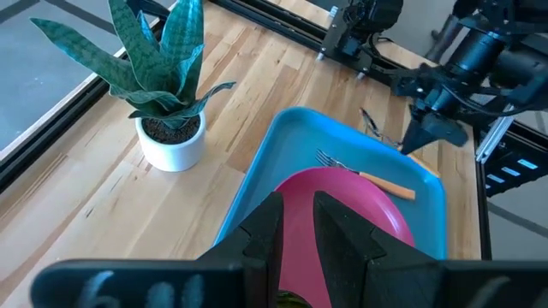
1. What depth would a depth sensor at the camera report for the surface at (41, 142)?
About 39.2 centimeters.
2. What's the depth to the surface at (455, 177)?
About 58.6 centimeters.
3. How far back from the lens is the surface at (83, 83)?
About 45.6 centimeters.
